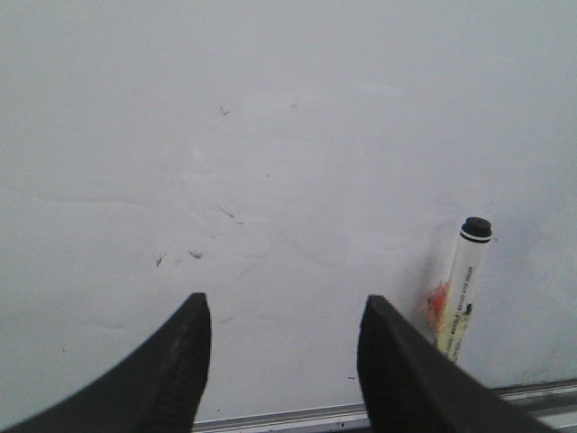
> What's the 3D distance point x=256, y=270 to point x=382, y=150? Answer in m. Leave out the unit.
0.090
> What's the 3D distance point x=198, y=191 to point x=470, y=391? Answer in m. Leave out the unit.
0.155
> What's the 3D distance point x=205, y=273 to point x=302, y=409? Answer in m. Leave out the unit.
0.128
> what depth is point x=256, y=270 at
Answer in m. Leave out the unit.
0.233
